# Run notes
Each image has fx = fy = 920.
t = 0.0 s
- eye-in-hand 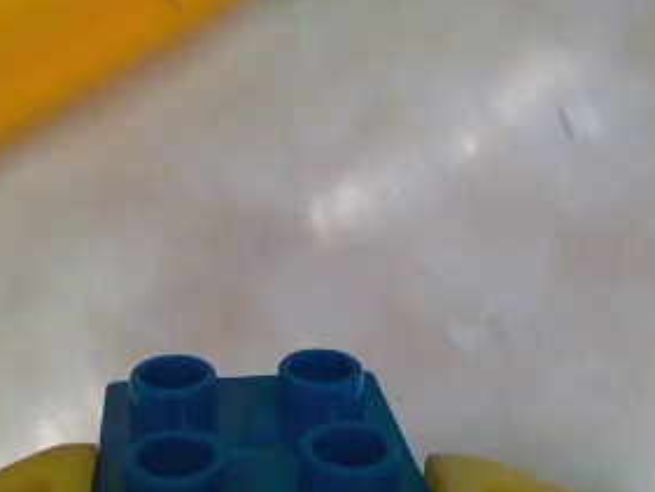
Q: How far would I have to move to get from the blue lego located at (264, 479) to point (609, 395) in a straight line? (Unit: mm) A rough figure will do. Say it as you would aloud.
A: one hundred thirty millimetres
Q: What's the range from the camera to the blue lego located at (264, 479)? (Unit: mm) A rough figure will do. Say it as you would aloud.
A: eighty-three millimetres
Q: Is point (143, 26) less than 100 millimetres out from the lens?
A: no
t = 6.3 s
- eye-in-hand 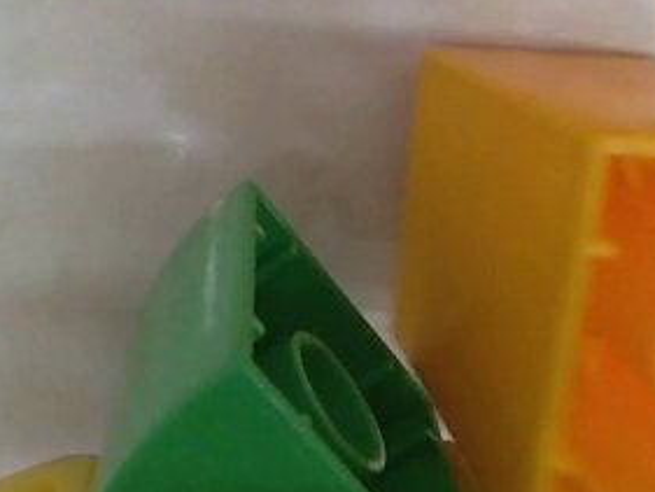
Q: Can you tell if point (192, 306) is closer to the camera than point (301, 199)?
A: yes
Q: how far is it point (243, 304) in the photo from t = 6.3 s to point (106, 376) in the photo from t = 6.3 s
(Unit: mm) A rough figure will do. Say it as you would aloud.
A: forty millimetres
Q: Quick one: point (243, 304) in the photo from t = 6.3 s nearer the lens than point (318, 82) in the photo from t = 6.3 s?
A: yes
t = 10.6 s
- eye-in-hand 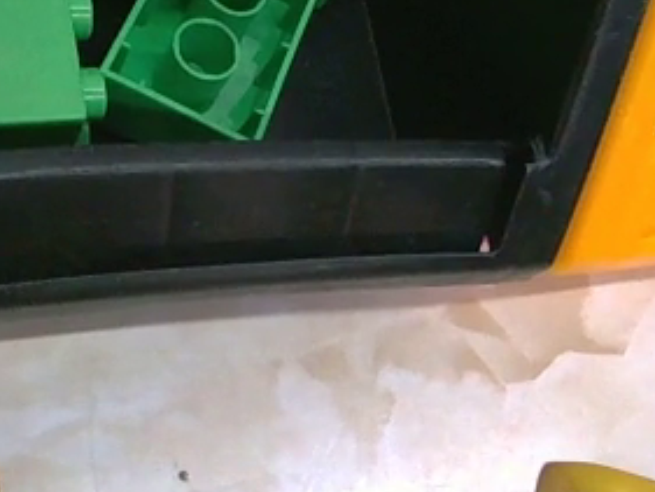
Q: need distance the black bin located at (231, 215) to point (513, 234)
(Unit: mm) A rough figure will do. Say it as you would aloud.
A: fifty-three millimetres
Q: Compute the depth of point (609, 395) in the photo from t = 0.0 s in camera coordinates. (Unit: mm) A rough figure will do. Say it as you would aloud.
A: one hundred ninety-six millimetres
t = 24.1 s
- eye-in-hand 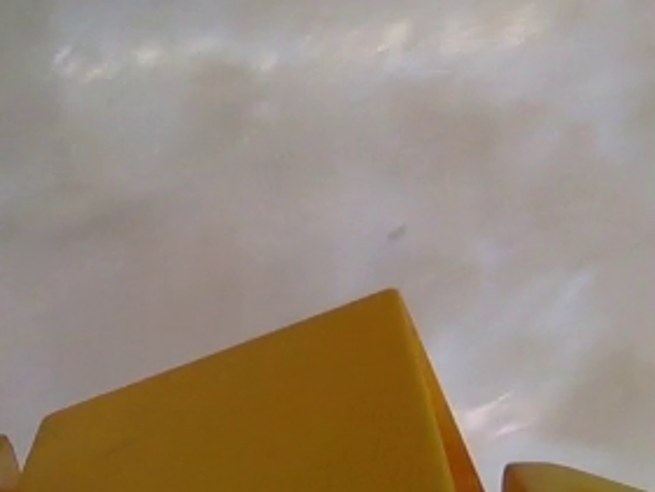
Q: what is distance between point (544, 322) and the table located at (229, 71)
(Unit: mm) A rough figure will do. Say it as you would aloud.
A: seventy-nine millimetres
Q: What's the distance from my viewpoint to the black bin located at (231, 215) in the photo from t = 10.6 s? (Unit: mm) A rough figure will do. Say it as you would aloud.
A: one hundred forty-six millimetres
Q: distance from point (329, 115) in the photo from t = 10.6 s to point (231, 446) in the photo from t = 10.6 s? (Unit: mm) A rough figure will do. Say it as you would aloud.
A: seventy-five millimetres
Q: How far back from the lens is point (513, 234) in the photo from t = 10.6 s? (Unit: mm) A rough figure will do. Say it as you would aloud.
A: one hundred sixty-eight millimetres
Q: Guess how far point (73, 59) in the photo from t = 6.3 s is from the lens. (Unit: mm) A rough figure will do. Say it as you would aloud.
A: ninety-one millimetres
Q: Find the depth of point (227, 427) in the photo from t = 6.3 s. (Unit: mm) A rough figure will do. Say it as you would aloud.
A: sixty-four millimetres
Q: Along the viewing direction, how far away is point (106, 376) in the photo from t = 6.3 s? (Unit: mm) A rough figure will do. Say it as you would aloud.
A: one hundred four millimetres
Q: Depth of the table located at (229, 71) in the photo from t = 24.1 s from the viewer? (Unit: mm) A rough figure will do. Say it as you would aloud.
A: one hundred forty-nine millimetres
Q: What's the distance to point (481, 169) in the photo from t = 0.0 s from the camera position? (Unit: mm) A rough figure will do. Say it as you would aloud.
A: one hundred ninety-three millimetres
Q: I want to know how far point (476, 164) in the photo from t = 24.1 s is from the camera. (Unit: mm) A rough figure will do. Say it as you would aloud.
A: one hundred sixty-nine millimetres
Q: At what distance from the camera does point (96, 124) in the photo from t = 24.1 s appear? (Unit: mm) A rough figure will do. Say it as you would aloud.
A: one hundred forty-two millimetres
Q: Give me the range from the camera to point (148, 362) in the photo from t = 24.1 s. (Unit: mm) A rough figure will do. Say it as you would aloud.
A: one hundred fifty-three millimetres
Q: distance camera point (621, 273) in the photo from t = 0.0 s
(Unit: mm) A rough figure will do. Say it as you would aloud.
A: one hundred ninety-six millimetres
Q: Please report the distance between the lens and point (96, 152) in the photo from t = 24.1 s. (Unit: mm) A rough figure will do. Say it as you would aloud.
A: one hundred forty-three millimetres
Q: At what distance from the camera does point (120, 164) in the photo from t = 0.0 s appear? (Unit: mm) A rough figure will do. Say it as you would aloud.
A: one hundred eighty-six millimetres
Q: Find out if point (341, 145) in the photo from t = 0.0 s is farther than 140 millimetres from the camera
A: yes
